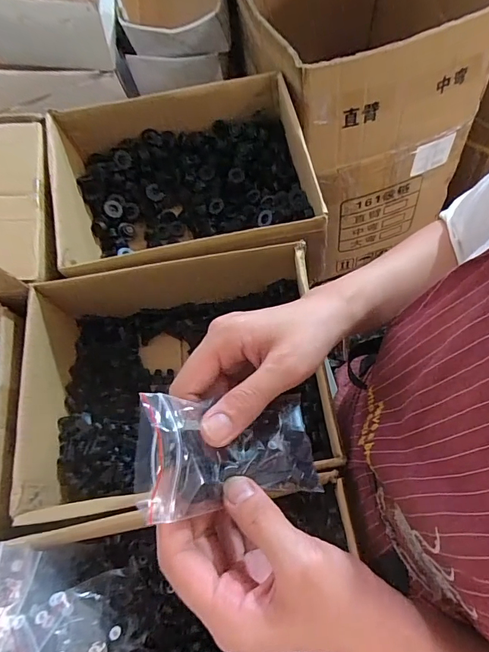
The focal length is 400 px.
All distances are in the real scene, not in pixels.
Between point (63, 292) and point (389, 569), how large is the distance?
17.49 inches

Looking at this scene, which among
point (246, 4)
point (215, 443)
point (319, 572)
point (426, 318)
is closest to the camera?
point (319, 572)

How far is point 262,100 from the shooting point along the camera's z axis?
1.948ft

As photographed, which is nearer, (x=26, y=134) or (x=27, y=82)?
(x=26, y=134)

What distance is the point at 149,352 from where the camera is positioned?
555 mm

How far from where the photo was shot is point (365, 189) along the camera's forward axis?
2.280ft

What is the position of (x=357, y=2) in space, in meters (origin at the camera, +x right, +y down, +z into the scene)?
(0.267, -0.719, 0.942)

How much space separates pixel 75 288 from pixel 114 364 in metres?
0.107

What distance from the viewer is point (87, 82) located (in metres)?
0.701

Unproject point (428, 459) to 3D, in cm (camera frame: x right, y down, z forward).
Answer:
(11.7, 8.5, 22.7)

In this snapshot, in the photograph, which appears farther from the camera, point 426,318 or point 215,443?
point 426,318

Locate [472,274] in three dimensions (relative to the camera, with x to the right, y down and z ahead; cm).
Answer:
(13.7, -3.0, 22.2)

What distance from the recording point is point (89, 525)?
0.368m

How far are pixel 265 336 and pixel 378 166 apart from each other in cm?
53.1

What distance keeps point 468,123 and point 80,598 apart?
2.755 ft

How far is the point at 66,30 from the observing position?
659mm

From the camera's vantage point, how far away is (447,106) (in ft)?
1.983

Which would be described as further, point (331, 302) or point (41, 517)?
point (41, 517)

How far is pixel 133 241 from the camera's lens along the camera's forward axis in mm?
627

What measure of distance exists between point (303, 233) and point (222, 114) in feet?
0.825

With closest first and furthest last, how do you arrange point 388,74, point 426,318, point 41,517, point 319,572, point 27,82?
point 319,572, point 426,318, point 41,517, point 388,74, point 27,82

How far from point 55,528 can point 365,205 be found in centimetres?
66.4

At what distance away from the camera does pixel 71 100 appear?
718 mm
